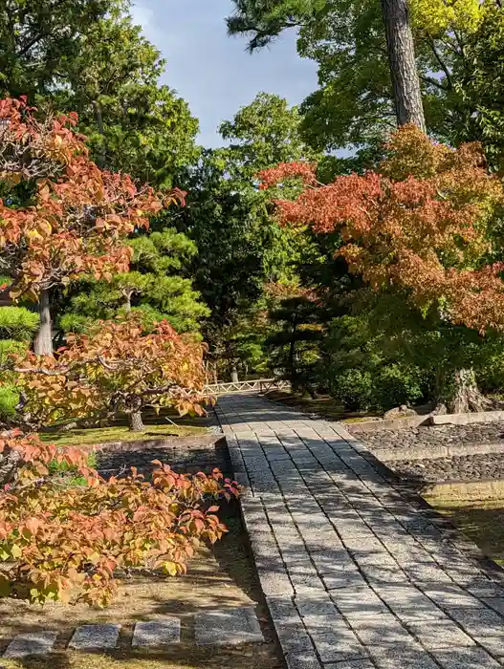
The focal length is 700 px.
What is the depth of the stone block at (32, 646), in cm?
468.0
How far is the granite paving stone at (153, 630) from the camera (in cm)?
480.1
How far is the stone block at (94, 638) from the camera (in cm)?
474.6
